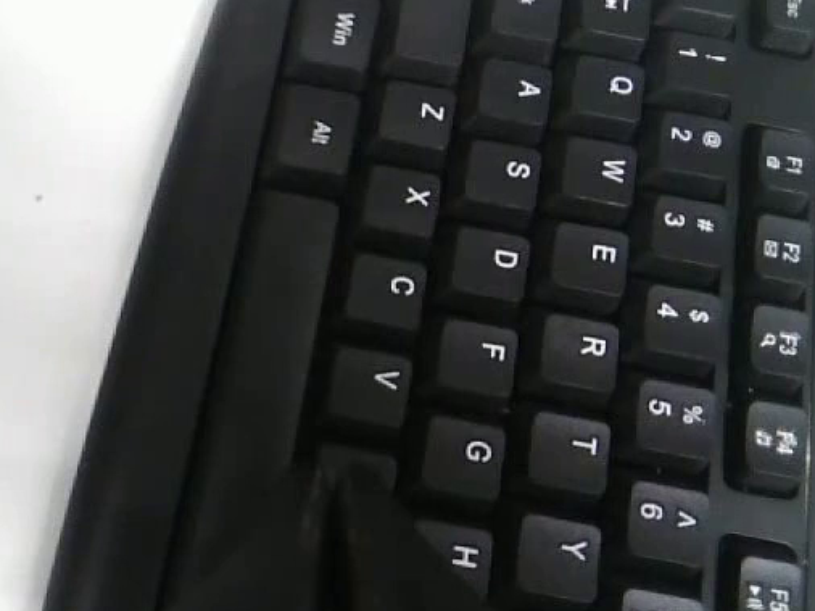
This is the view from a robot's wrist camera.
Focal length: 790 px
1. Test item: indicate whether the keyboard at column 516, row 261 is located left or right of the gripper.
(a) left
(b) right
b
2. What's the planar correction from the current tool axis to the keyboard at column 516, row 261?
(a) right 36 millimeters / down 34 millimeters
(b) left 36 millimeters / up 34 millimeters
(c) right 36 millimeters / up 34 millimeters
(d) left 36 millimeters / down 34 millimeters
c
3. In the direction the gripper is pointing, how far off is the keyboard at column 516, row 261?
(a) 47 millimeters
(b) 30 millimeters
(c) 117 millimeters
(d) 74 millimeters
a
